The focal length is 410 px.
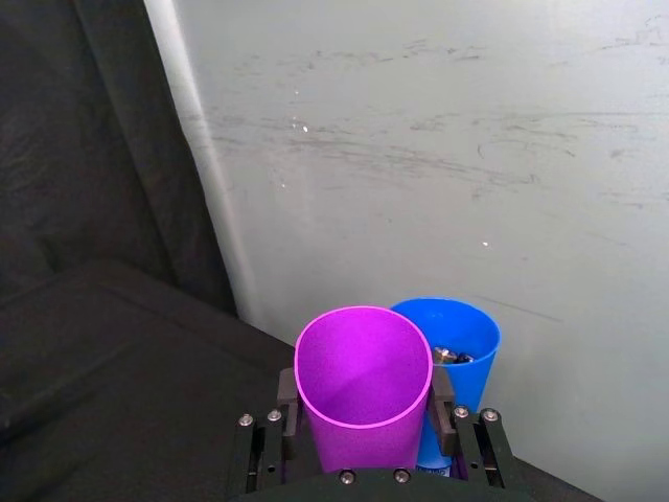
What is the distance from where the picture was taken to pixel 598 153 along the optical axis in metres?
0.43

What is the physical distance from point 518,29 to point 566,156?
0.470 ft

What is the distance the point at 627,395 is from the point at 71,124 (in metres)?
0.92

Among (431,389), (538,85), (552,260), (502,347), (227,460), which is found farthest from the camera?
(502,347)

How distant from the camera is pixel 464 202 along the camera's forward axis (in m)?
0.56

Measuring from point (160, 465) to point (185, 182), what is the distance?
23.85 inches

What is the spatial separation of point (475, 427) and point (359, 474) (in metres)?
0.05

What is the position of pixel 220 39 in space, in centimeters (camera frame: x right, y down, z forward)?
(-20.6, -38.5, 74.0)

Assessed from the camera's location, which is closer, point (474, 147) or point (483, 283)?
point (474, 147)

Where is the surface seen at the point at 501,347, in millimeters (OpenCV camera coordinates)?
(255, 146, 624)

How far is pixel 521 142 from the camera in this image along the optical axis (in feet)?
1.56

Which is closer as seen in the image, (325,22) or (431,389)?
(431,389)

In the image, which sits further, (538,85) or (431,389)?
(538,85)

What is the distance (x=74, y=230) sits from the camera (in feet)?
2.42

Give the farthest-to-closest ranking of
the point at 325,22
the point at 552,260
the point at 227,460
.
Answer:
the point at 325,22, the point at 552,260, the point at 227,460

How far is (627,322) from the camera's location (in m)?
0.48

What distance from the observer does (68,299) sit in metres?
0.65

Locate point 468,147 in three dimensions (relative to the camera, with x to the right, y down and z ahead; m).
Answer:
(0.171, -0.132, 0.520)

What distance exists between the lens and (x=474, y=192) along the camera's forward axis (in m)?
0.54

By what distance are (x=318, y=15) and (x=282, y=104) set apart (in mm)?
163

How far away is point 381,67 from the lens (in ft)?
1.81

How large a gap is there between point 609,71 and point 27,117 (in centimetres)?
79.5

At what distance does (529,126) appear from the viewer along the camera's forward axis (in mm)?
461
